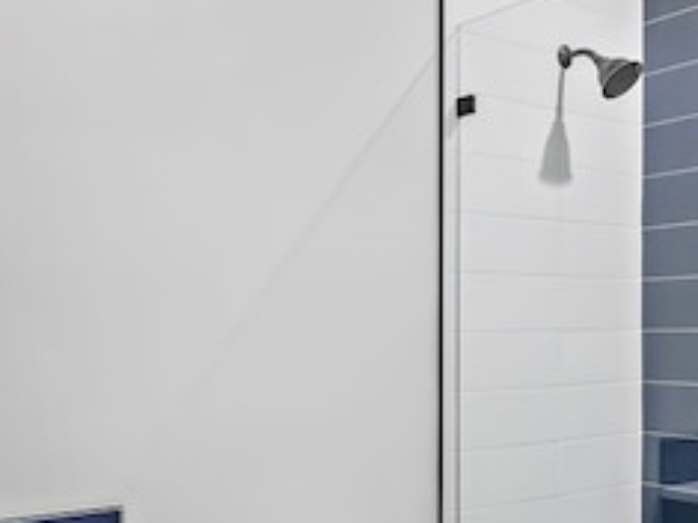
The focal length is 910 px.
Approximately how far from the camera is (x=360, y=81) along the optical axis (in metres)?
2.15

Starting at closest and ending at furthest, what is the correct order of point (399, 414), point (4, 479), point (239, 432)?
point (4, 479) < point (239, 432) < point (399, 414)

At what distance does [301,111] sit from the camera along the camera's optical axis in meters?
2.02

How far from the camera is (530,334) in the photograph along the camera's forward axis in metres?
2.37

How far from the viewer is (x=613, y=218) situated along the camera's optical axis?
2.46 metres

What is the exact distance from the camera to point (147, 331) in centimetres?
172

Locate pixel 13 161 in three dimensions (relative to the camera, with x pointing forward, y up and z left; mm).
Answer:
(1551, 179, 600)

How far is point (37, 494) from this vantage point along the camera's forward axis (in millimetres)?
1535

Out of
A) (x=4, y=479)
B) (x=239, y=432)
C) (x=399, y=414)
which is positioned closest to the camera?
(x=4, y=479)

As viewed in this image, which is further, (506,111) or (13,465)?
(506,111)

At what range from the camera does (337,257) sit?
2.07 metres

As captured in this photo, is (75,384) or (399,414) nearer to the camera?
(75,384)

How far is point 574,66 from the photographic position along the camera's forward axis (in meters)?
2.42

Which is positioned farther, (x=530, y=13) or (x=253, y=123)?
(x=530, y=13)

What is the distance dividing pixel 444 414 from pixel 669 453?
21.3 inches

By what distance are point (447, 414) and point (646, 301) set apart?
0.57 metres

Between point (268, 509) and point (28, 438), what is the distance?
1.90 feet

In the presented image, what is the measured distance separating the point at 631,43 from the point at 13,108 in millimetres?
1485

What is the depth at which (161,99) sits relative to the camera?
1.77 metres

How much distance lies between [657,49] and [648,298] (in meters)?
0.59

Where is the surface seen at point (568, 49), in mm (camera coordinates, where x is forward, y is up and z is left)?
(2416, 508, -505)

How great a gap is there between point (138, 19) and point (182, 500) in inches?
37.3

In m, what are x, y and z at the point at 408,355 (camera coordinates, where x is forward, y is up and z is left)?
(2.22, -0.23, -0.13)
